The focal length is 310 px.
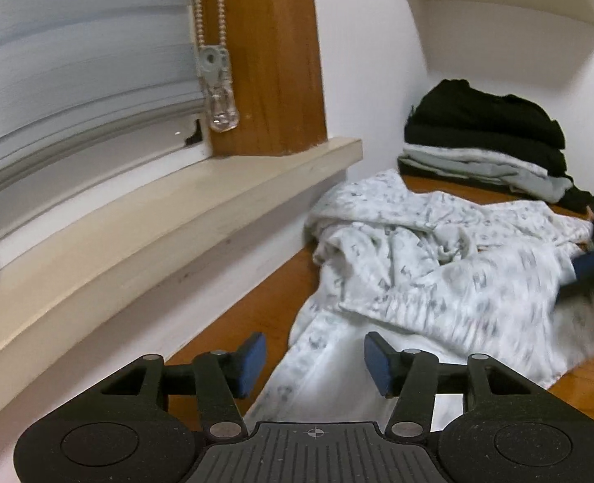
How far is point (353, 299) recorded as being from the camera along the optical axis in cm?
19.7

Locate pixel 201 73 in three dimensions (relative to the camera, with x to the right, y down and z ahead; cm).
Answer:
(-9.6, -16.5, 26.2)

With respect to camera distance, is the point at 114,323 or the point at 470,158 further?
the point at 470,158

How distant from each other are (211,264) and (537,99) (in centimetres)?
85.2

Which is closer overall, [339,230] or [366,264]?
[366,264]

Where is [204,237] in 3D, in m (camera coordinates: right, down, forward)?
(-0.059, -0.003, 0.191)

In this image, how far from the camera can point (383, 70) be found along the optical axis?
18.40 inches

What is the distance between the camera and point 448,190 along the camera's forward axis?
0.497 m

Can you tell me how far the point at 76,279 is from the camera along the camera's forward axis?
0.435 feet

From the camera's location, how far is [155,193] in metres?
0.244

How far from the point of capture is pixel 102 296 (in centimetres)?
13.7

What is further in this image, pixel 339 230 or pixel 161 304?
pixel 339 230

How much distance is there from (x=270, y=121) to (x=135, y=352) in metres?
0.232

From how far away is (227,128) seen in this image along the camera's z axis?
0.954 feet

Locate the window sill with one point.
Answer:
[177, 213]

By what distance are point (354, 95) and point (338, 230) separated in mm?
252

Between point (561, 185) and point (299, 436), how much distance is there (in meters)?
0.621

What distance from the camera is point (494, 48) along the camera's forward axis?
0.561 metres
